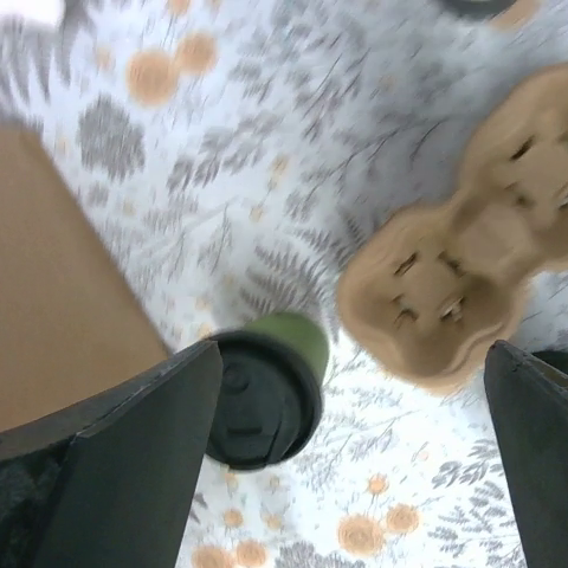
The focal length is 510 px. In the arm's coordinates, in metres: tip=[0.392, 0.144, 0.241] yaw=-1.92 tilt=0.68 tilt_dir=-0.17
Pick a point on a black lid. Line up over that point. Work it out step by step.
Black lid: pixel (269, 405)
Spot straight below the gripper: (394, 260)
Offset right in the picture ~ -0.067 m
Offset up in the picture ~ -0.076 m
Picture right, in the arm's axes = (cos(yaw), sin(yaw)) = (cos(-1.92), sin(-1.92)) = (-0.342, -0.940)
Picture up, in the arm's axes = (-sin(yaw), cos(yaw)) = (0.940, -0.342)
Move = offset right * picture right + offset up * picture up = -0.067 * (-0.342, -0.940) + (-0.076) * (0.940, -0.342) = (-0.049, 0.089) m
Target = tip + move = (0.392, 0.144) + (-0.049, 0.089) = (0.343, 0.233) m
Distance to move = sqrt((-0.049)**2 + 0.089**2) = 0.102 m
Already lined up (within 0.02 m)? 0.102 >= 0.02, so no
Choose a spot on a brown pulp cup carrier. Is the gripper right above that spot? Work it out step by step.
Brown pulp cup carrier: pixel (566, 159)
Spot straight below the gripper: (394, 260)
Offset right in the picture ~ 0.108 m
Offset up in the picture ~ 0.063 m
Picture right, in the arm's axes = (cos(yaw), sin(yaw)) = (cos(-1.92), sin(-1.92)) = (-0.342, -0.940)
Picture up, in the arm's axes = (-sin(yaw), cos(yaw)) = (0.940, -0.342)
Move = offset right * picture right + offset up * picture up = 0.108 * (-0.342, -0.940) + 0.063 * (0.940, -0.342) = (0.022, -0.123) m
Target = tip + move = (0.392, 0.144) + (0.022, -0.123) = (0.414, 0.021) m
Distance to move = sqrt(0.022**2 + (-0.123)**2) = 0.125 m
Lined up (within 0.02 m)? 0.125 >= 0.02, so no
